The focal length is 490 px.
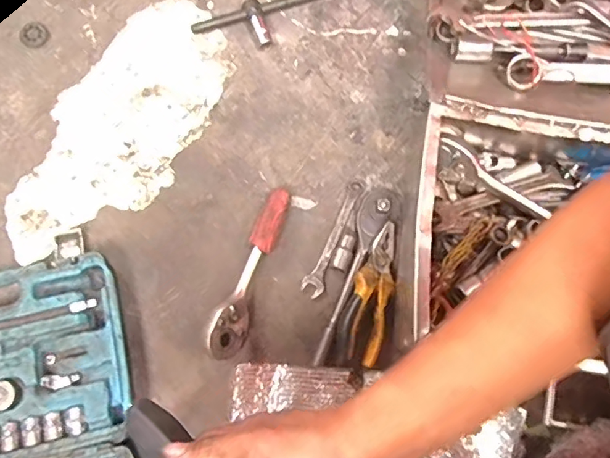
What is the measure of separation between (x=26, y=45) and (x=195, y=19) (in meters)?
0.216

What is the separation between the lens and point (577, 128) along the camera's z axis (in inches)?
19.42

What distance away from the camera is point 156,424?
0.351 metres

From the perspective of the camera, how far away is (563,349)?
26.9 cm

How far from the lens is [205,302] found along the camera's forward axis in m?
0.555

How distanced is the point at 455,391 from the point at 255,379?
24.7cm

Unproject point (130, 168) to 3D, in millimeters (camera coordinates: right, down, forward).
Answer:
(-209, -72, 591)

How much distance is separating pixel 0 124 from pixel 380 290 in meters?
0.497

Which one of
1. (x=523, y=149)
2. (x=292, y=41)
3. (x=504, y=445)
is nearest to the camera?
(x=504, y=445)

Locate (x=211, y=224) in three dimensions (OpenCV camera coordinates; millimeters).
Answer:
(-109, -5, 573)

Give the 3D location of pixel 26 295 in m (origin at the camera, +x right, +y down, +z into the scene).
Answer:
(-0.291, 0.070, 0.516)

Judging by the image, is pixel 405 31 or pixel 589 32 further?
pixel 405 31

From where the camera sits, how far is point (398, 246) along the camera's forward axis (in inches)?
21.70

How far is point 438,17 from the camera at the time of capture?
0.554 m

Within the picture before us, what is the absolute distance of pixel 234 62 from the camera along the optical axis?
0.629m

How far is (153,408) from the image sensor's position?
1.181 feet

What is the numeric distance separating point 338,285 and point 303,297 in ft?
0.136

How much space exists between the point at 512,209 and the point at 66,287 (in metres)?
0.486

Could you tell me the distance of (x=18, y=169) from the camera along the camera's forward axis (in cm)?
58.8

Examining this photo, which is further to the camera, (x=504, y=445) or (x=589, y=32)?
(x=589, y=32)

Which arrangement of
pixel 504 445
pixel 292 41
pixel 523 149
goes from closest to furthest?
pixel 504 445 → pixel 523 149 → pixel 292 41

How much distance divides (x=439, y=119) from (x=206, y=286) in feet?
1.010
